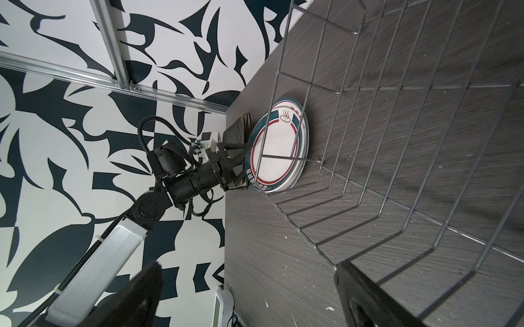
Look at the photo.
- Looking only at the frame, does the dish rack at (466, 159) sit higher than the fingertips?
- Yes
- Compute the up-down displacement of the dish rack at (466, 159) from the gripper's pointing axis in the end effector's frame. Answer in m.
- 0.017m up
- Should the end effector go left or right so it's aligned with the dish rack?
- Right
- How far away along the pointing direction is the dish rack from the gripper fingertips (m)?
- Approx. 0.090m
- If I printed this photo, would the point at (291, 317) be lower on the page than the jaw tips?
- Yes
